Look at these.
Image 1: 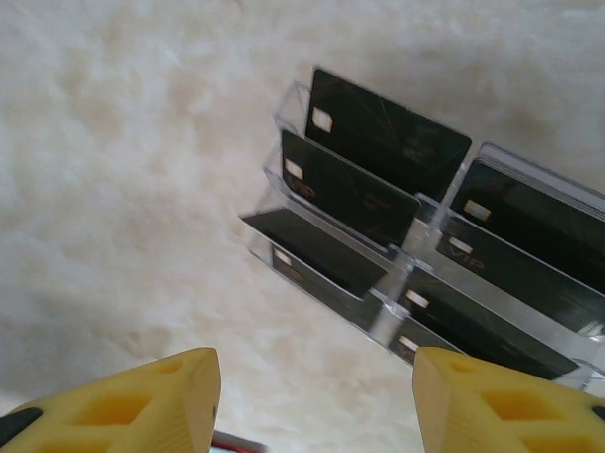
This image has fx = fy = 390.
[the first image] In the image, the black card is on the right.
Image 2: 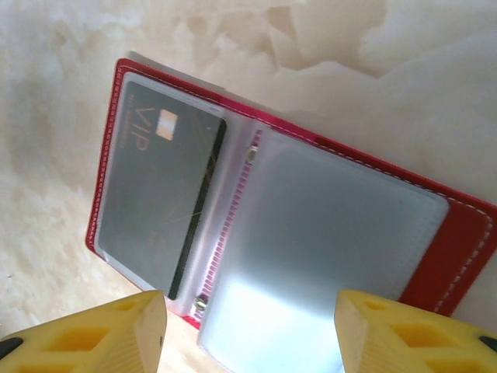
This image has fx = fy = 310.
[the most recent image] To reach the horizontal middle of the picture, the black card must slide right.
